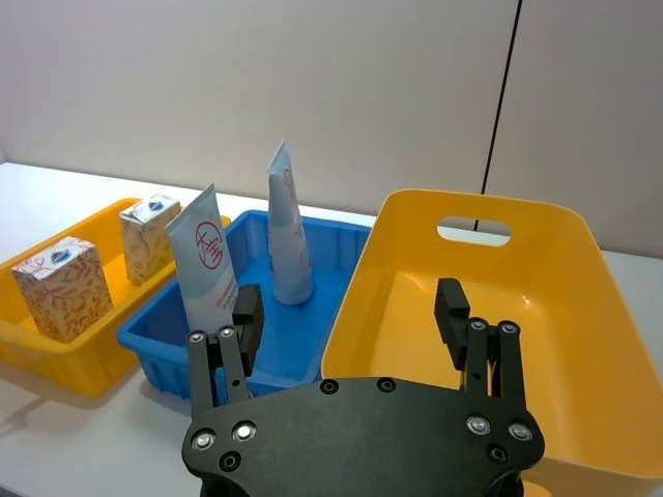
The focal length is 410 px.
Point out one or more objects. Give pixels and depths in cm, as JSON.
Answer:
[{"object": "big yellow bin", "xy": [559, 300], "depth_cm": 37.4}]

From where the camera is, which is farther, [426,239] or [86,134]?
[86,134]

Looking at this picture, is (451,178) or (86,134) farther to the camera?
(86,134)

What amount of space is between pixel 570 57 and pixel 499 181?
0.494 feet

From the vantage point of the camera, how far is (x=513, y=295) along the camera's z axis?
420 mm

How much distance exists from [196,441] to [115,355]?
0.296 metres

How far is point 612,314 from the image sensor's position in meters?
0.275

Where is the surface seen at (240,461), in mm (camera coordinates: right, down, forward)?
(-23, 54, 102)

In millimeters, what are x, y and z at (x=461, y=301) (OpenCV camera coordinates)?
(52, 22, 165)

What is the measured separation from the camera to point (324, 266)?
0.496 metres

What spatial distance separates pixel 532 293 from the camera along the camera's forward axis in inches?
16.20

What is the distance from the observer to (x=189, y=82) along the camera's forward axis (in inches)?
23.44

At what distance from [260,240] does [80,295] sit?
0.196 m

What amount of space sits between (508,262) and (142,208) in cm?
38.2

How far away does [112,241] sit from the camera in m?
0.500

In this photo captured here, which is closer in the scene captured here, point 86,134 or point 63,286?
point 63,286

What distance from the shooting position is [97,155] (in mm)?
733

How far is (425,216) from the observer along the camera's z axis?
42.2 centimetres
